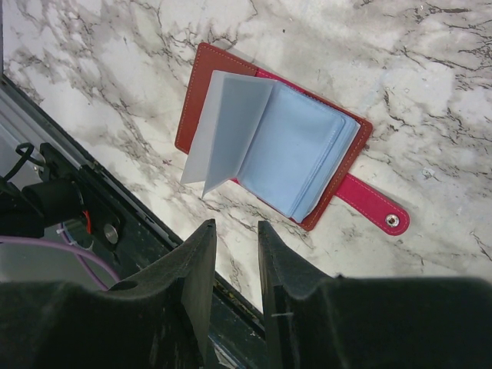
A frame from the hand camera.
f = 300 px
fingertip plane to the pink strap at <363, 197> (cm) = 6.0
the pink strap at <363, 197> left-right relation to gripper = right
